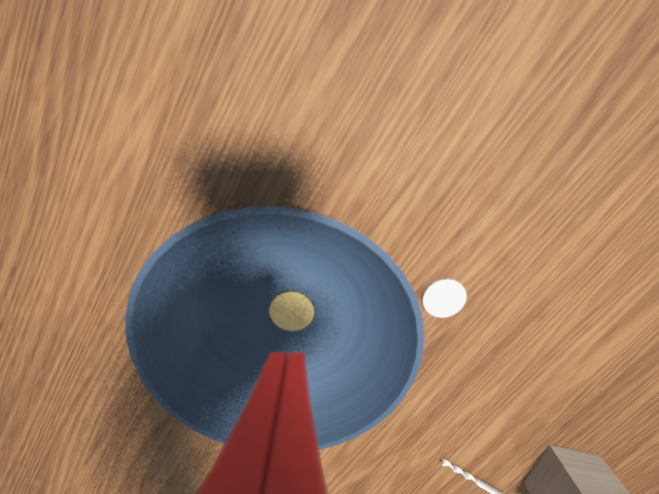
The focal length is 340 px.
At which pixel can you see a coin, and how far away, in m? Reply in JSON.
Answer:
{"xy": [291, 310], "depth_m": 0.175}

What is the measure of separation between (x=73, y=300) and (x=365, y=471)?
0.21 meters

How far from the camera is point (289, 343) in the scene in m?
0.18

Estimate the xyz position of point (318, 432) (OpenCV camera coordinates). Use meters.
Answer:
(-0.006, 0.097, 0.180)

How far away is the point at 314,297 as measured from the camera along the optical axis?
17.5 centimetres

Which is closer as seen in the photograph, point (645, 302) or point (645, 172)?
point (645, 172)

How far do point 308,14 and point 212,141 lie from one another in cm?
6.4

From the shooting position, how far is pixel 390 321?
0.17 metres

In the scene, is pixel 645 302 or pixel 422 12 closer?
pixel 422 12

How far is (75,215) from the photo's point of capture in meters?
0.16

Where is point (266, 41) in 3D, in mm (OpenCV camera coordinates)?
(-25, -82, 136)

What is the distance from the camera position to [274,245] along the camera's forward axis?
161 mm

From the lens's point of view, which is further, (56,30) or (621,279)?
(621,279)

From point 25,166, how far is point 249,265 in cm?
10.8

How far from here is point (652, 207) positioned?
0.533ft

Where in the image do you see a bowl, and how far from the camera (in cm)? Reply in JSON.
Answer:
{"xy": [232, 332], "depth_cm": 18.3}

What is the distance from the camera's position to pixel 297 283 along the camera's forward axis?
0.17 m

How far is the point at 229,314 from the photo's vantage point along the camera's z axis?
0.18m

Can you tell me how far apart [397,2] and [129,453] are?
29.0 cm
